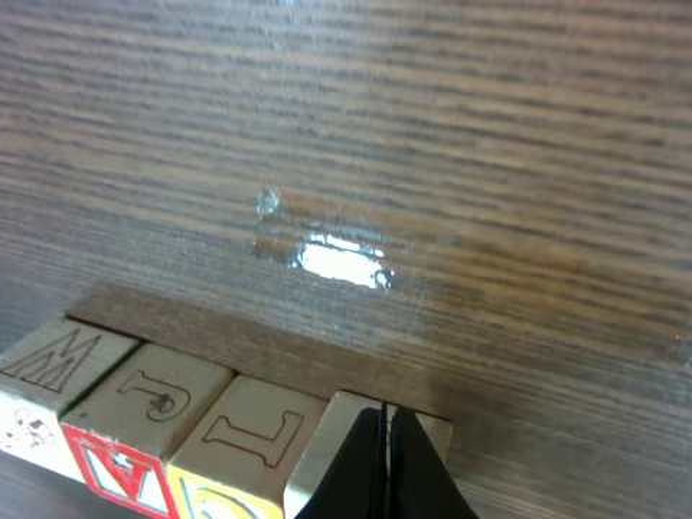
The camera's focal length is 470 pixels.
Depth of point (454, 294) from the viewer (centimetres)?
It's about 9.2 cm away.

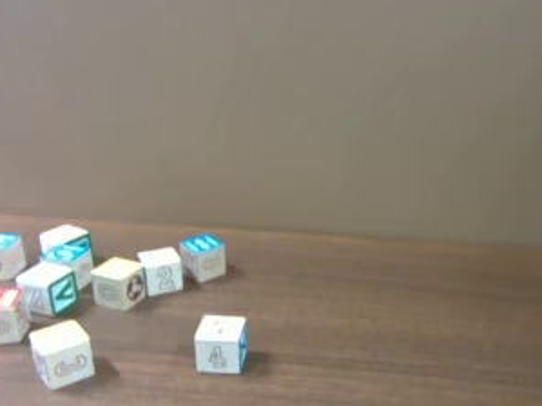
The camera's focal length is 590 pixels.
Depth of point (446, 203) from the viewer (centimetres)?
It's about 60.6 cm away.

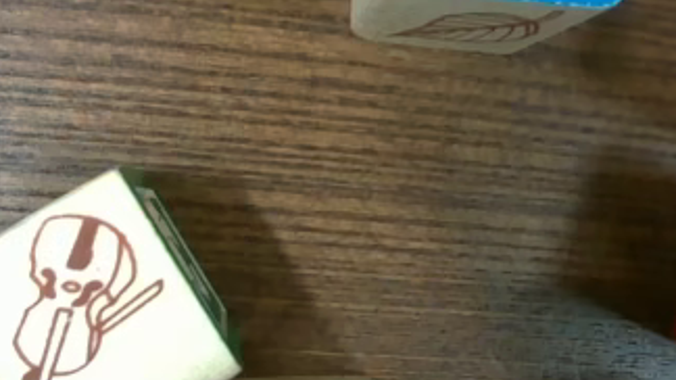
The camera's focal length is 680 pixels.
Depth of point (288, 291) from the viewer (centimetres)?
It's about 11.3 cm away.

